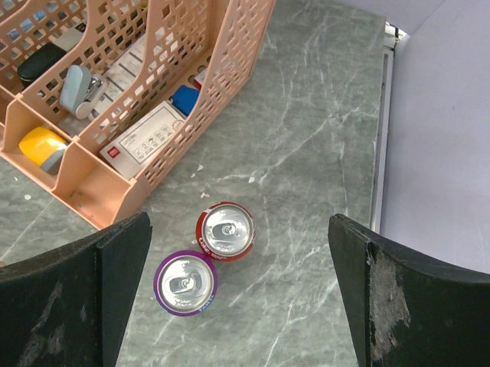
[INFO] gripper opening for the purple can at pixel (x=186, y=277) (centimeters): 6.1
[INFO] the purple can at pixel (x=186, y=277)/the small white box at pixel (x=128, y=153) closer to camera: purple can
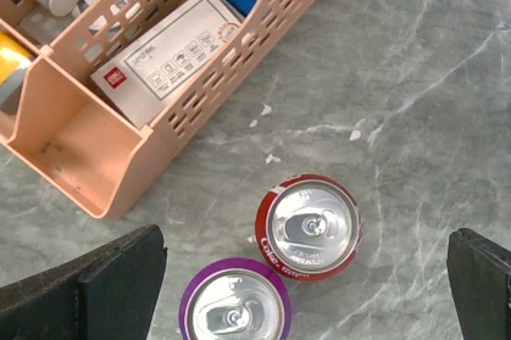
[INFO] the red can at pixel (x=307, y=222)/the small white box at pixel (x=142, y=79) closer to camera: red can
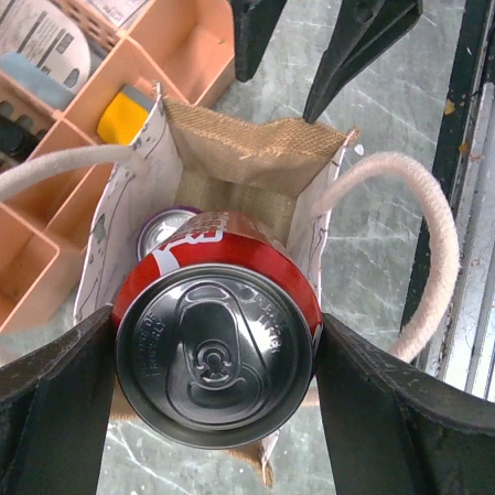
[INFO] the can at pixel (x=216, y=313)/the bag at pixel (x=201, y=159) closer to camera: can
